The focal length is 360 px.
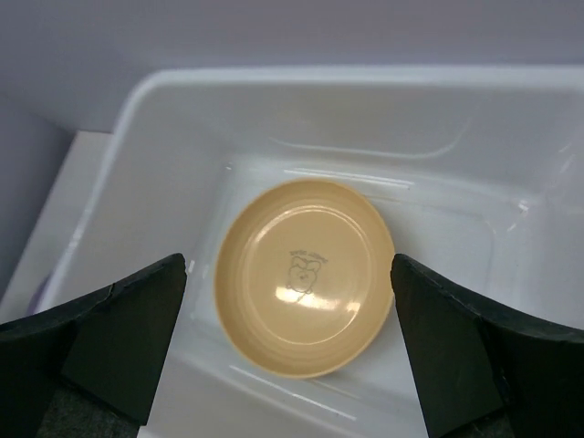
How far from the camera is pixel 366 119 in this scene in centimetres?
30.5

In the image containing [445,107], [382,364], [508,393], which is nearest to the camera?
[508,393]

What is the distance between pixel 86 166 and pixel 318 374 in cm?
47.1

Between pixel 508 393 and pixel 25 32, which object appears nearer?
pixel 508 393

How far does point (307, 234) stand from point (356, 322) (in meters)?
0.100

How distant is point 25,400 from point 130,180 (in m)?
0.324

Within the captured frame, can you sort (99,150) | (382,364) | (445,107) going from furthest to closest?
(99,150) → (382,364) → (445,107)

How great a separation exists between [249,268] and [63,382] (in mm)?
313

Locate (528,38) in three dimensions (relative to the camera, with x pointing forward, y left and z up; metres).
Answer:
(0.201, -0.130, 0.101)

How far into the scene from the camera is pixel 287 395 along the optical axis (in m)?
0.338

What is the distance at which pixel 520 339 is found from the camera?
2.47 inches

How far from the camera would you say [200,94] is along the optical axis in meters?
0.344

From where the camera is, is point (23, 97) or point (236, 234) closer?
point (236, 234)

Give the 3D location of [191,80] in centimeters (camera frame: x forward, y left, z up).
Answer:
(32.8, 10.0, 12.5)

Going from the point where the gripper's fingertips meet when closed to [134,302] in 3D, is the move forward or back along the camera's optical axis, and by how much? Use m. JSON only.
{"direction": "back", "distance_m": 0.044}

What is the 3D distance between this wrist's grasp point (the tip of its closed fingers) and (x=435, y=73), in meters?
0.167

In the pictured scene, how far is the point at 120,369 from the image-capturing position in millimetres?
97

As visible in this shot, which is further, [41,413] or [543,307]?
[543,307]

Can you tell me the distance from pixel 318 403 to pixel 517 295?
0.198 metres

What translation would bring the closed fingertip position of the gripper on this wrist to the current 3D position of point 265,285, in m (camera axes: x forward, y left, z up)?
(0.225, 0.031, -0.052)

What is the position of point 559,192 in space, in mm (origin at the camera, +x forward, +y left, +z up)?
(270, -198, 19)

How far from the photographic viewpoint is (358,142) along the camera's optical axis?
34.9 cm

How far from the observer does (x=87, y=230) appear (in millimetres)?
328

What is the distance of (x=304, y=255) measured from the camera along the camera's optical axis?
1.201 feet

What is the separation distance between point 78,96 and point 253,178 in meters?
0.283

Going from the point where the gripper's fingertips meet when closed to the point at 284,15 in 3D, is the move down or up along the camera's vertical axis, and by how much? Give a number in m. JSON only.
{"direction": "up", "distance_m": 0.155}

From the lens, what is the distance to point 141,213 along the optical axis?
372 mm
